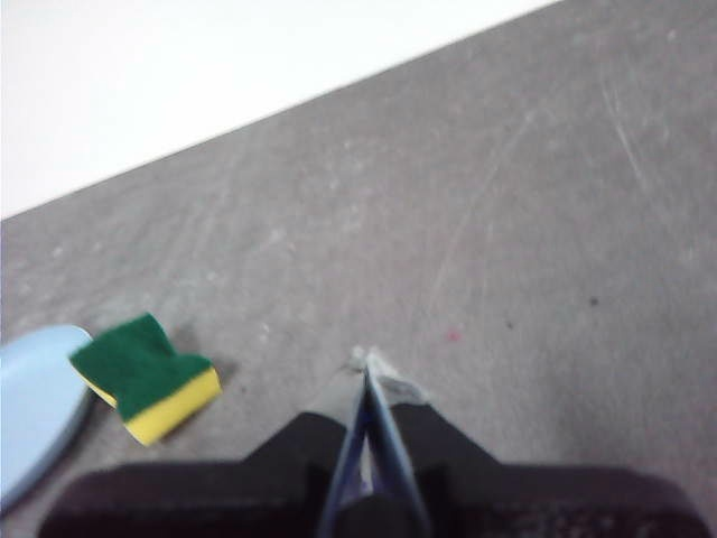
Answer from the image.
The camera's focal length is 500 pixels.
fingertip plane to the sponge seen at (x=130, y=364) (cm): 22
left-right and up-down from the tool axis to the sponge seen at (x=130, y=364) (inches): 7 to the left and 5 down
